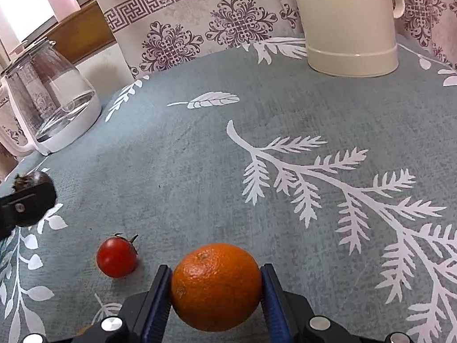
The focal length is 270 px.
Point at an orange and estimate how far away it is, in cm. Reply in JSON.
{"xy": [217, 284], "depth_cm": 10.0}
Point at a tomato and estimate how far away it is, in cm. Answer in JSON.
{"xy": [115, 254], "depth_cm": 16.9}
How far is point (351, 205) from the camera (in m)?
0.154
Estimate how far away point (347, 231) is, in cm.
14.4
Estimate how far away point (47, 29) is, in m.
0.562
